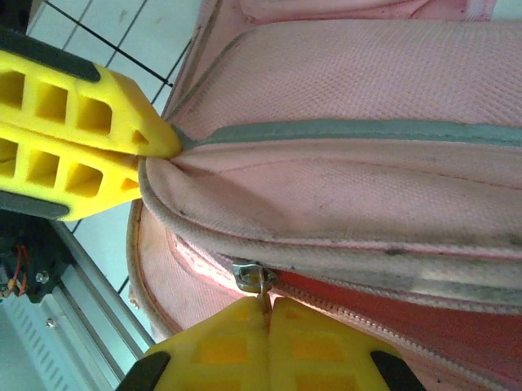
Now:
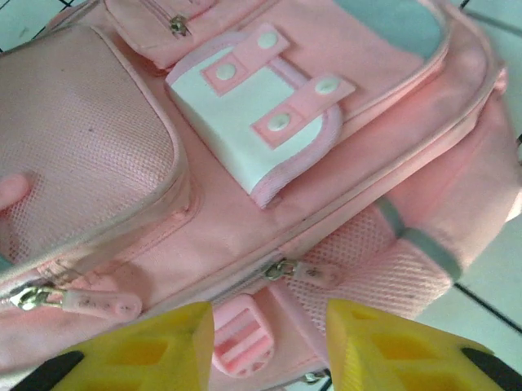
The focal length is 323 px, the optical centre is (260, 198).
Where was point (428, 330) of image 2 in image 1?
on the gripper
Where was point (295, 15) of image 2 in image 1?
out of view
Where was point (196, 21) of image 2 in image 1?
out of view
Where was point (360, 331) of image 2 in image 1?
on the gripper
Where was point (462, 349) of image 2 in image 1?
on the gripper
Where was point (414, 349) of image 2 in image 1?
on the gripper
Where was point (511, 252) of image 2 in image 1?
out of view
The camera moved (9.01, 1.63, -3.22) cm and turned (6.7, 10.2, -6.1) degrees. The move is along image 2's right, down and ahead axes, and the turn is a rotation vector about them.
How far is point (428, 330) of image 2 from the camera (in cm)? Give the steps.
Match in image 1: it moves with the camera, so can't triangulate
Depth by eye ≈ 7.0 cm
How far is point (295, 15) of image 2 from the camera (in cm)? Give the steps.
Match in image 1: out of view, so can't triangulate
Depth by eye ≈ 21.2 cm
